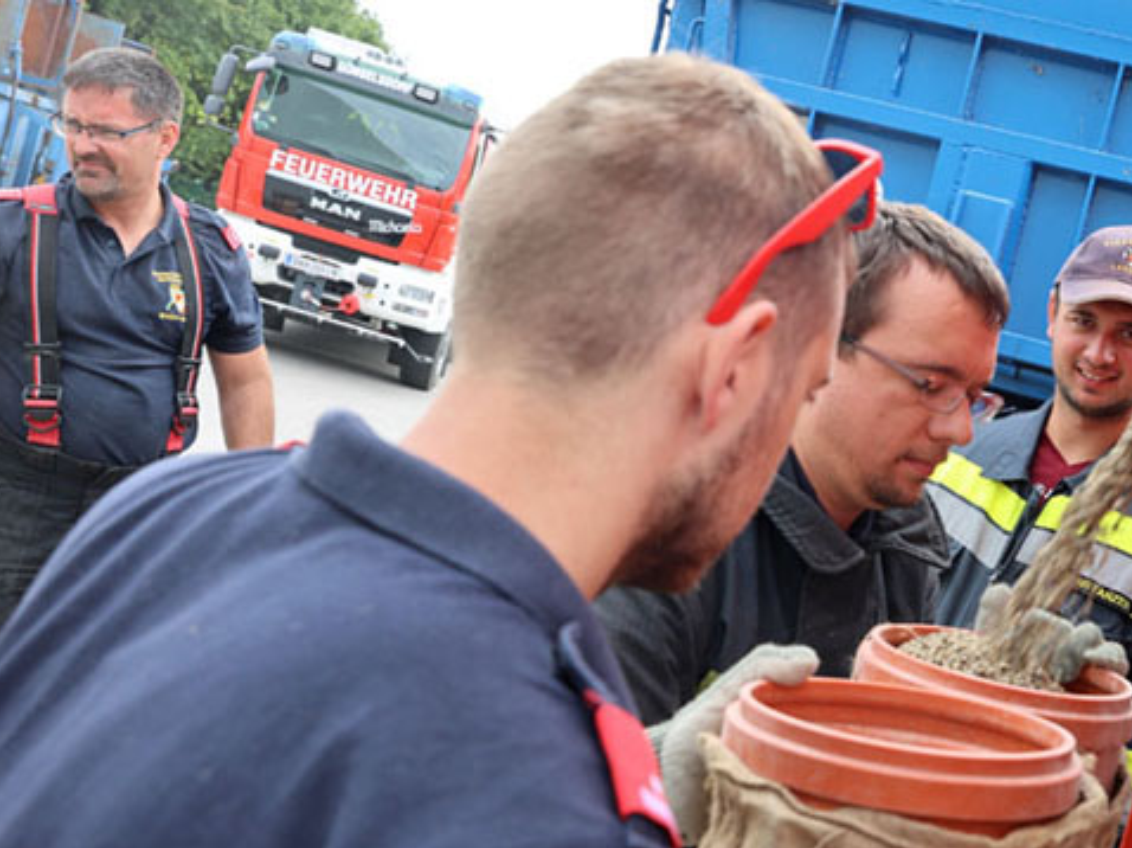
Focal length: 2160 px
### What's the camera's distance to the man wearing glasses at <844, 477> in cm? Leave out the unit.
211

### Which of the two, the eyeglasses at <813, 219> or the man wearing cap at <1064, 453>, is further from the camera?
man wearing cap

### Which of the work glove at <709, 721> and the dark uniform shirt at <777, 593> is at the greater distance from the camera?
dark uniform shirt

